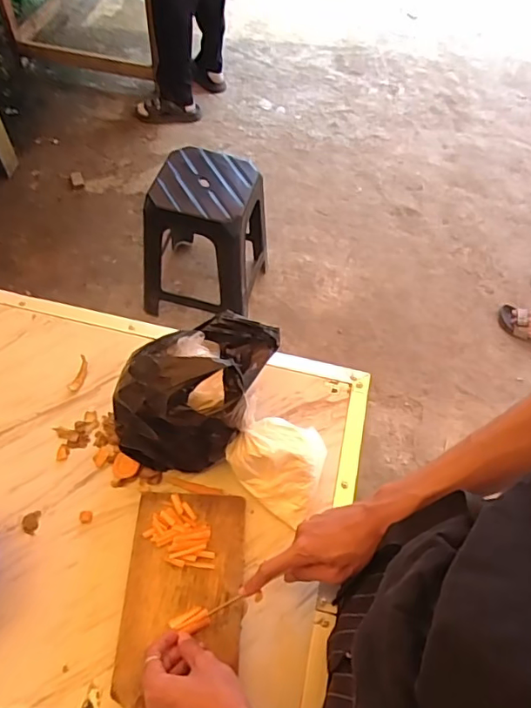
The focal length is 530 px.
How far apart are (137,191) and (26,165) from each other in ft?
1.486

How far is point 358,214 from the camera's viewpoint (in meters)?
2.023

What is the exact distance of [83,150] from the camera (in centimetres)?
210.7

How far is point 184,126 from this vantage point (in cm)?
219.9

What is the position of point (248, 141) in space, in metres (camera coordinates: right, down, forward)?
(-0.071, -0.886, 2.196)

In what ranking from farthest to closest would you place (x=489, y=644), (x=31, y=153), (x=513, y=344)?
(x=31, y=153) → (x=513, y=344) → (x=489, y=644)

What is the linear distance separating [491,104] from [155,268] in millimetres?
1905

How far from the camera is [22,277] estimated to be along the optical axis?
5.799 ft

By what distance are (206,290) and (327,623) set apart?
4.182 feet

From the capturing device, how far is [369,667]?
1.266 feet

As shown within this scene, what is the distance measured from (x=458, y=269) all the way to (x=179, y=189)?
1074 millimetres

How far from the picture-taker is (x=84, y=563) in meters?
0.637

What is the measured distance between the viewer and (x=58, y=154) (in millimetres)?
2083

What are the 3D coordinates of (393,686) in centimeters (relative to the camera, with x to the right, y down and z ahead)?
(8.8, 22.8, 36.1)

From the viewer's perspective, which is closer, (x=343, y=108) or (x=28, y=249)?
(x=28, y=249)

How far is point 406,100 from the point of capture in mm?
2395

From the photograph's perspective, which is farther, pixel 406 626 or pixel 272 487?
pixel 272 487

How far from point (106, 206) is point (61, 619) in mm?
1626

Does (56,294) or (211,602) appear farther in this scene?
(56,294)

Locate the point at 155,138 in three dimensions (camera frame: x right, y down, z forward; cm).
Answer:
(-44.7, -87.7, 214.2)

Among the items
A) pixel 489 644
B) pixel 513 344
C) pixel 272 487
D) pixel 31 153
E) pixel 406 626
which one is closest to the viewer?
pixel 489 644

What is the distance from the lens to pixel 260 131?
87.43 inches

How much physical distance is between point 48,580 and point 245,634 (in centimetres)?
24.0
